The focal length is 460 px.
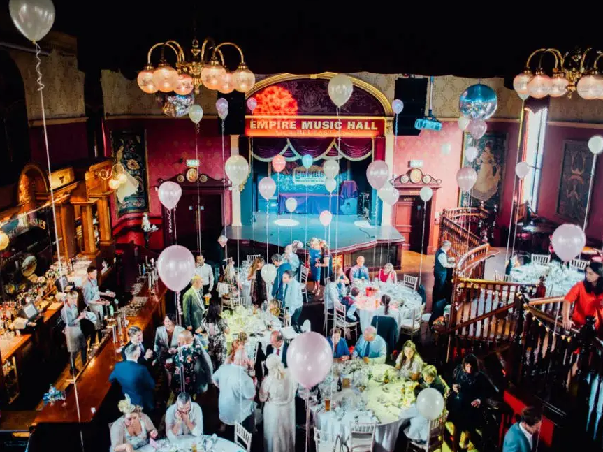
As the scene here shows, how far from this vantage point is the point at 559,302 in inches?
257

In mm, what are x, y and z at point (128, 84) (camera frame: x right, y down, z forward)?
(-4848, -3962, 12758)

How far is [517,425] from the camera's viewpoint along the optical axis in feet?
15.5

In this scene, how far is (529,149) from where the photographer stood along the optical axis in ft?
41.3

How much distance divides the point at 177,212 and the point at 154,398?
7895 millimetres

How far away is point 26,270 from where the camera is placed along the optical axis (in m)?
7.55

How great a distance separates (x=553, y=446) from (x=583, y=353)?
122 cm

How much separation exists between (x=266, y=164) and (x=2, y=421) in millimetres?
11918

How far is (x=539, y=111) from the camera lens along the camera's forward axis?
12.0m

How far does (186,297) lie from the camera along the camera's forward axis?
24.6 ft

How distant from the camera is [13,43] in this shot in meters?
6.38

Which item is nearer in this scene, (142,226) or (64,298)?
(64,298)

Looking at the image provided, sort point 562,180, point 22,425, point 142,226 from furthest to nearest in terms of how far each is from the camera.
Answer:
point 142,226, point 562,180, point 22,425

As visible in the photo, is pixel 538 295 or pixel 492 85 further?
pixel 492 85

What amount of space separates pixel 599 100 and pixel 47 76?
10.6 meters

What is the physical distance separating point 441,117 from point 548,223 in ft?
14.1

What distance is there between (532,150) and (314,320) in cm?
781

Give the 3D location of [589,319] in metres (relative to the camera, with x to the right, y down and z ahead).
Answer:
(2.78, 0.90, 4.50)

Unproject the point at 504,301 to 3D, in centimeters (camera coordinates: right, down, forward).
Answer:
(349, 130, 798)

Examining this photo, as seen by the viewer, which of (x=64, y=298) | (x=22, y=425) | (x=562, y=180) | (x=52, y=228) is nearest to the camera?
(x=22, y=425)

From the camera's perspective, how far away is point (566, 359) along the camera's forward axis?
4.96m

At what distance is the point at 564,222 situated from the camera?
420 inches

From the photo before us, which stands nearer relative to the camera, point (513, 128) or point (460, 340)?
point (460, 340)
